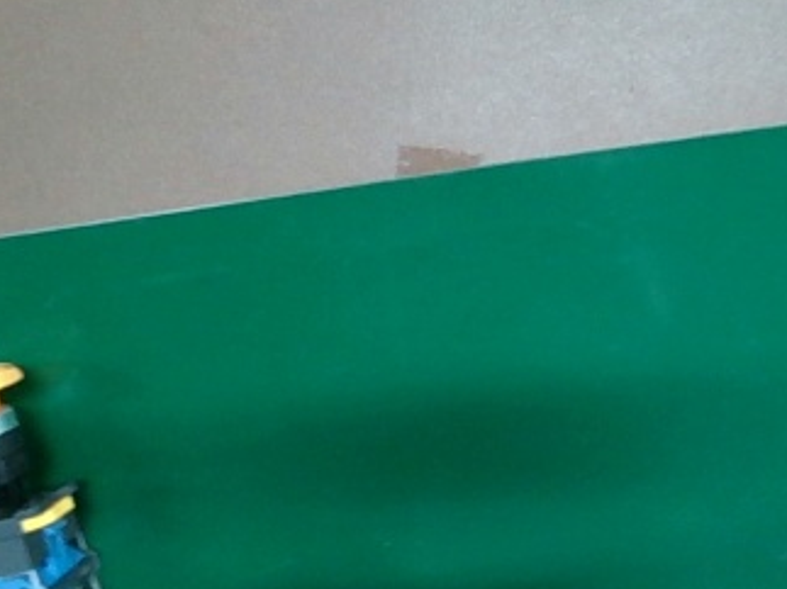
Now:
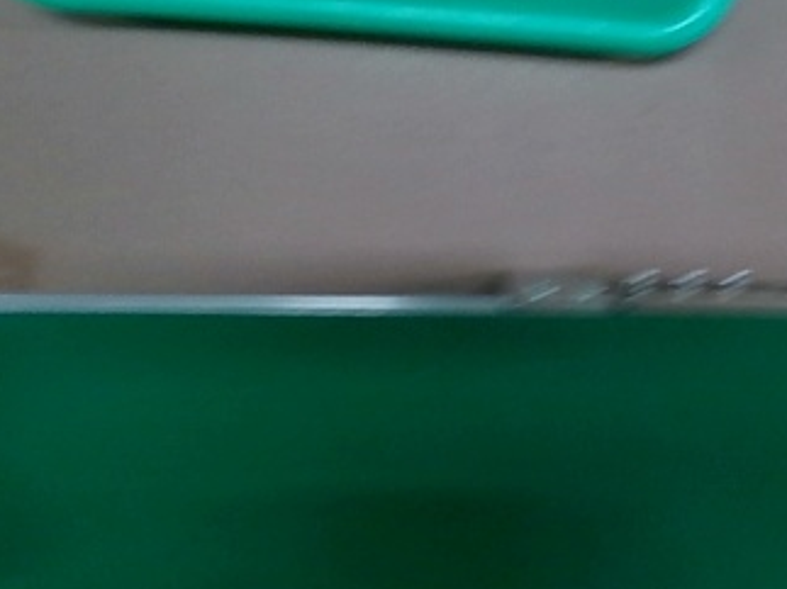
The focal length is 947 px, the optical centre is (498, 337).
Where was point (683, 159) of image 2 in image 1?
out of view
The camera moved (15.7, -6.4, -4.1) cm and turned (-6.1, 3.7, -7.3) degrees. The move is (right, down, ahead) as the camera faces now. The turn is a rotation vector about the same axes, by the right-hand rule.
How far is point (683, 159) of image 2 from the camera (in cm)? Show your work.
Match in image 1: out of view, so can't triangulate
Estimated depth ≈ 34.2 cm
